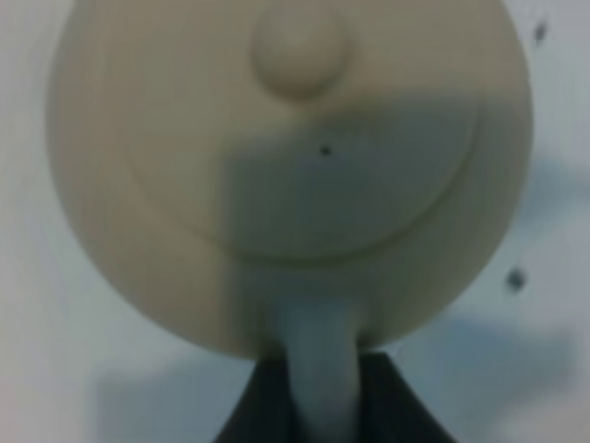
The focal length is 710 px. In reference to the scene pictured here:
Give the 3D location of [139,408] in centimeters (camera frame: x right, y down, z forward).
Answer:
(-5.8, 6.9, 26.7)

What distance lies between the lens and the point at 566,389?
0.330 metres

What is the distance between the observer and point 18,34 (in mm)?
264

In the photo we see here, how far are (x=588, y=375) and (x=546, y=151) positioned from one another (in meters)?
0.106

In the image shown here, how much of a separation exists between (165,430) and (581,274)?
0.202 m

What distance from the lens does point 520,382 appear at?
0.322 m

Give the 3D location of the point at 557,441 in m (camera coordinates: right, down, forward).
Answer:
(0.119, 0.099, 0.327)

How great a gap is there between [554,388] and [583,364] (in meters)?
0.019

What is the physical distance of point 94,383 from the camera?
10.33 inches

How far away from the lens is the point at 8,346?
25.5cm

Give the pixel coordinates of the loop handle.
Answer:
(319,354)

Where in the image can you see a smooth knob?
(299, 45)

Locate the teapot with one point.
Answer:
[154,196]

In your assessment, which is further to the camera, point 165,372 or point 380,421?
point 165,372

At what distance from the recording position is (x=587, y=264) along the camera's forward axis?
338 mm

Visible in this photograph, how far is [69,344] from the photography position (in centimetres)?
26.1

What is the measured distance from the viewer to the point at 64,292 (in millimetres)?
262

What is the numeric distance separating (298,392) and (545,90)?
0.909 feet
